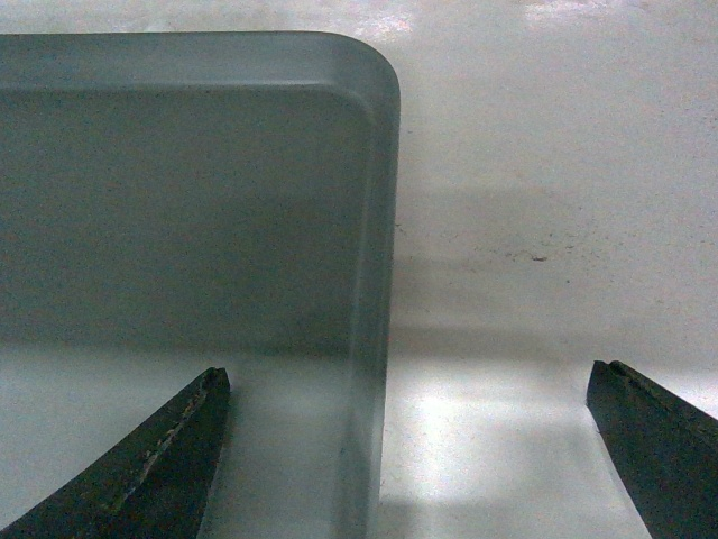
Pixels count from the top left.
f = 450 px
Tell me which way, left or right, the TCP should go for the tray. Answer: Easy: left.
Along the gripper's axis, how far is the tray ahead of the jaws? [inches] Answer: Roughly 2.4 inches.
